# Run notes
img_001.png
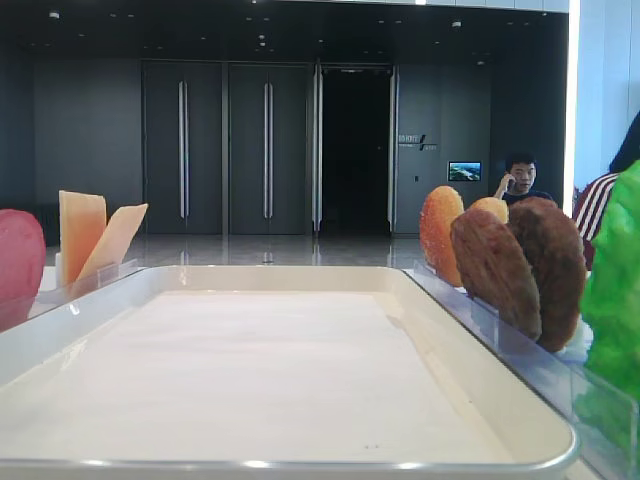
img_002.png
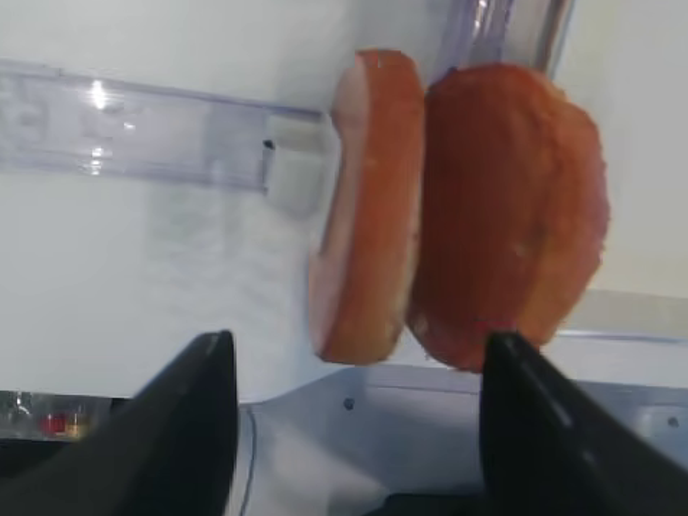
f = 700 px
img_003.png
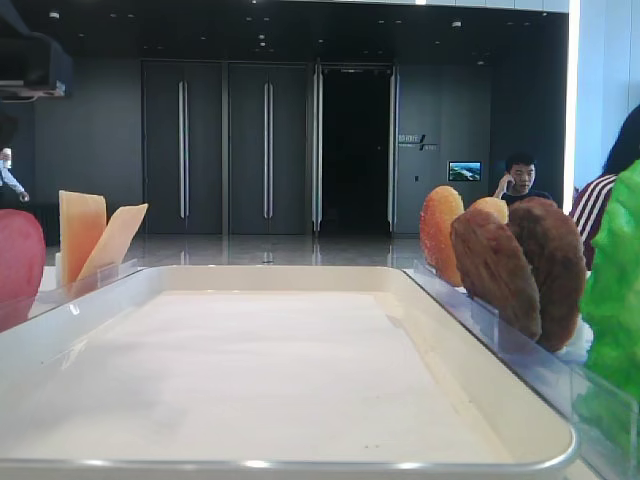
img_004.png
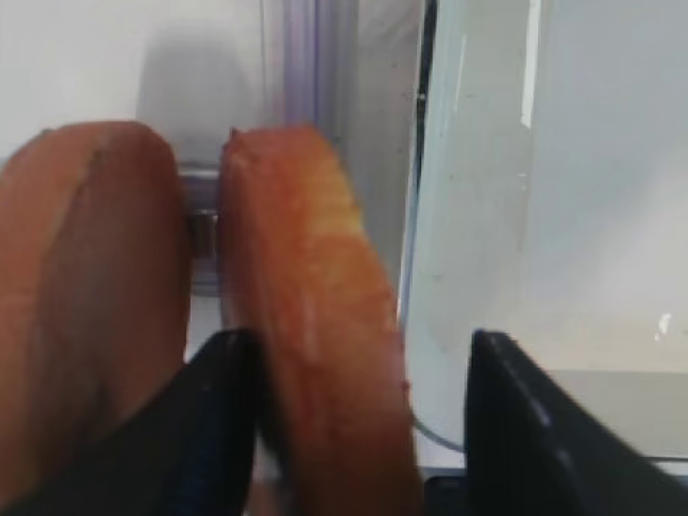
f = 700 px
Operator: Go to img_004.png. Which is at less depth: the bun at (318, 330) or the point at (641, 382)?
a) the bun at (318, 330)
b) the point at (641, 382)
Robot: a)
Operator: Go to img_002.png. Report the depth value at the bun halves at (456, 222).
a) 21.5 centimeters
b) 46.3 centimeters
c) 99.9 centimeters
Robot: a)
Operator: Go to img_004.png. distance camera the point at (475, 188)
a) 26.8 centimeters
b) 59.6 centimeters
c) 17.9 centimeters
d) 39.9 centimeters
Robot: c)
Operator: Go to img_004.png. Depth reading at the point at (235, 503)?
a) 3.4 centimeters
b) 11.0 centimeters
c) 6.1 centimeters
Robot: b)
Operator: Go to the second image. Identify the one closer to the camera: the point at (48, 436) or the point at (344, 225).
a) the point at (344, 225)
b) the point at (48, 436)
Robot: a)
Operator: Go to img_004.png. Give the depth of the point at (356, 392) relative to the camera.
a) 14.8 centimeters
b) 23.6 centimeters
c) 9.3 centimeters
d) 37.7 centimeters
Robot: c)
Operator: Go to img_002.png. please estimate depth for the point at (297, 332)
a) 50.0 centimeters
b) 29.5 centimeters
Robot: b)
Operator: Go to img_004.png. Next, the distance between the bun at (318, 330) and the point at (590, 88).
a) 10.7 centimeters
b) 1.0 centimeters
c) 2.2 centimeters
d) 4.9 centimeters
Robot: a)
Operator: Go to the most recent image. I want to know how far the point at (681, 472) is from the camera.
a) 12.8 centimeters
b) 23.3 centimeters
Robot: b)
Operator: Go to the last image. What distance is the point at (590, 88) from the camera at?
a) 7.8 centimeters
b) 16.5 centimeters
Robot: b)
